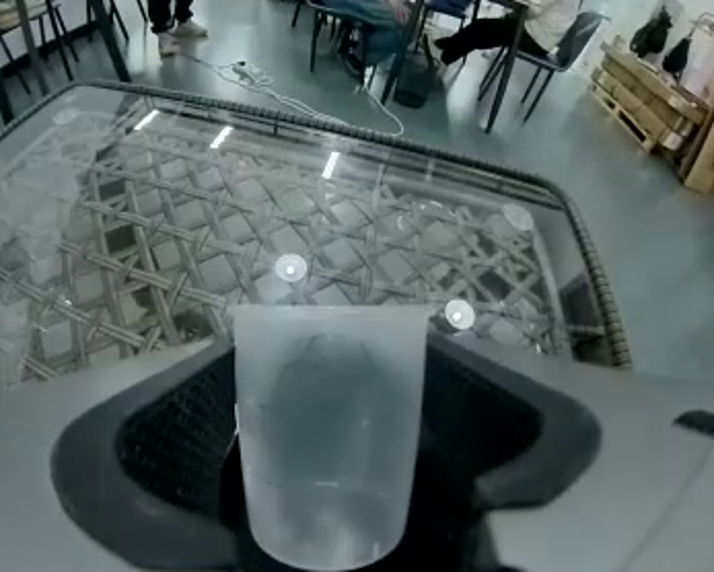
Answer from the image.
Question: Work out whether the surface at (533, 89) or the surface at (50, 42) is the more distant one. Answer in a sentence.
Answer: For the surface at (533, 89) versus the surface at (50, 42), the deeper object is the surface at (533, 89).

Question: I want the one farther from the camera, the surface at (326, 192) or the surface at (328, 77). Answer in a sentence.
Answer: Of the surface at (326, 192) and the surface at (328, 77), the camera is farther from the surface at (328, 77).

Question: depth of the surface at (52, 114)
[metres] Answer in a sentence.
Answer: Relative to the camera, the surface at (52, 114) sits at a depth of 0.21m.

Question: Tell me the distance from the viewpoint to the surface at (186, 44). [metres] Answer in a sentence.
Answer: The z-distance from the camera to the surface at (186, 44) is 1.56m.

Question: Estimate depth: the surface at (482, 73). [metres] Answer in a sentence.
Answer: From where the picture was taken, the surface at (482, 73) is about 2.09m away.

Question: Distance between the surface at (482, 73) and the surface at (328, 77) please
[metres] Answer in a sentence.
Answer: The Euclidean distance from the surface at (482, 73) to the surface at (328, 77) measures 1.42m.

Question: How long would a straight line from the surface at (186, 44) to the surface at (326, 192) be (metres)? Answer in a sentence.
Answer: The 3D distance between the surface at (186, 44) and the surface at (326, 192) comes to 2.39m.

